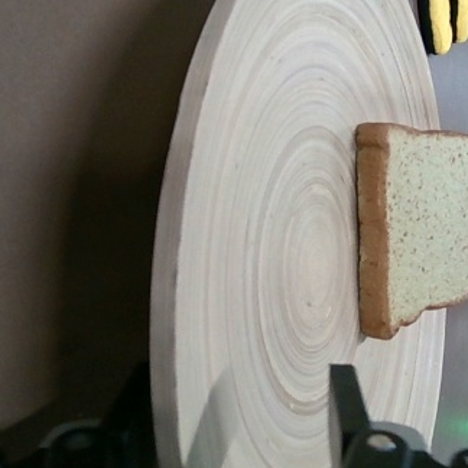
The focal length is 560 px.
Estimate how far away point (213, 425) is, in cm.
15.9
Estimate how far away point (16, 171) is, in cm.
13.3
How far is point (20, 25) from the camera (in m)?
0.135
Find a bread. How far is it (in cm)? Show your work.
Location: (426, 182)
Endpoints: (424, 132), (428, 308)
Size in pixels = √((428 − 424)² + (308 − 132)²) = 176 px
Physical size ≈ 10.2 cm
Distance from the camera = focal length × physical size ÷ size in pixels = 560 × 10.2 ÷ 176 = 32.5 cm
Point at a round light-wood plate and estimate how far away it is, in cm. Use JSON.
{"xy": [311, 52], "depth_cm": 23.9}
